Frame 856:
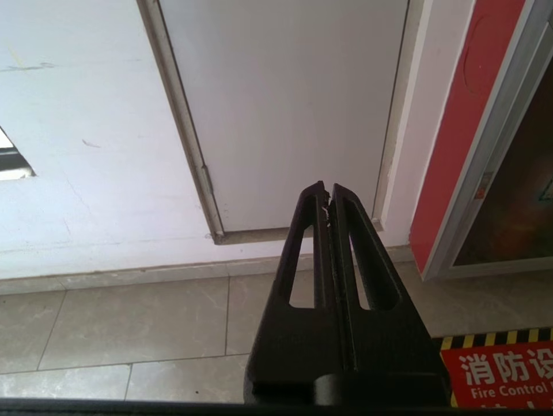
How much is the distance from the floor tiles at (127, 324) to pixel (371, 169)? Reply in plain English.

Pixel (371, 169) lies at a distance from the floor tiles at (127, 324) of about 973 mm.

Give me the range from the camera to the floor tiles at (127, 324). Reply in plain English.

As far as I can tell, the floor tiles at (127, 324) are 1322 mm from the camera.

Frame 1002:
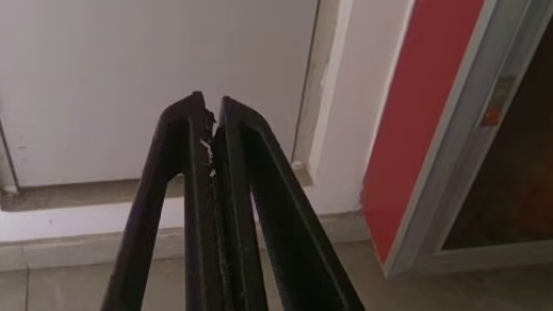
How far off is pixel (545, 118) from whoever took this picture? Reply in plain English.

Pixel (545, 118) appears at a camera distance of 988 mm.

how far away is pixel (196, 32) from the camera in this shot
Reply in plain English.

Pixel (196, 32) has a depth from the camera of 1027 mm.

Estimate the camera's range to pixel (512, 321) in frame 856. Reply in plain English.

Pixel (512, 321) in frame 856 has a depth from the camera of 1181 mm.

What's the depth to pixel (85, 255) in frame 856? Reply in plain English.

Along the camera's viewing axis, pixel (85, 255) in frame 856 is 1313 mm out.

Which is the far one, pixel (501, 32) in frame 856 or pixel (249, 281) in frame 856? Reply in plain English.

Between pixel (501, 32) in frame 856 and pixel (249, 281) in frame 856, the one lying at greater depth is pixel (249, 281) in frame 856.

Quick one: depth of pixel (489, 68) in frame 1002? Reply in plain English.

Pixel (489, 68) in frame 1002 is at a depth of 884 mm.

